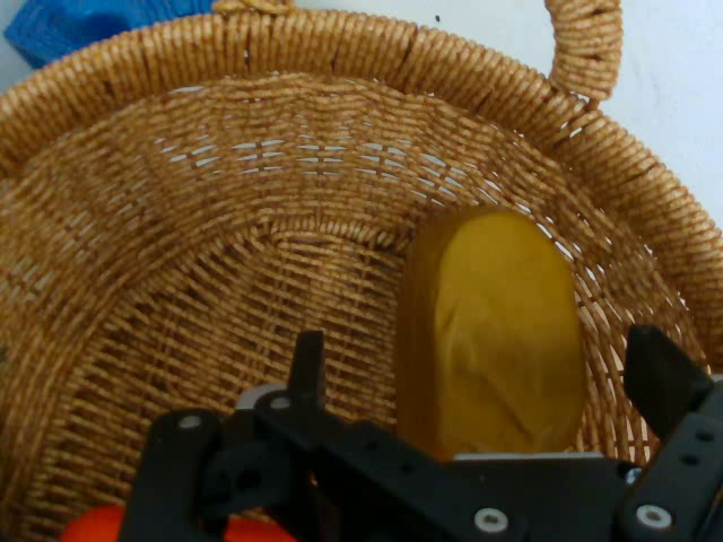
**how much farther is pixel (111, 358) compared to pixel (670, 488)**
Something like 5.4 inches.

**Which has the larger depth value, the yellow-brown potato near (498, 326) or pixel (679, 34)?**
That's pixel (679, 34).

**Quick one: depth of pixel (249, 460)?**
About 5.1 inches from the camera.

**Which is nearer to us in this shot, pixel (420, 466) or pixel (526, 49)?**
That's pixel (420, 466).

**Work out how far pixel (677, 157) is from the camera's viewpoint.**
11.3 inches.

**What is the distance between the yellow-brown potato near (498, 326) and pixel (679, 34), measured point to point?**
Approximately 7.4 inches.

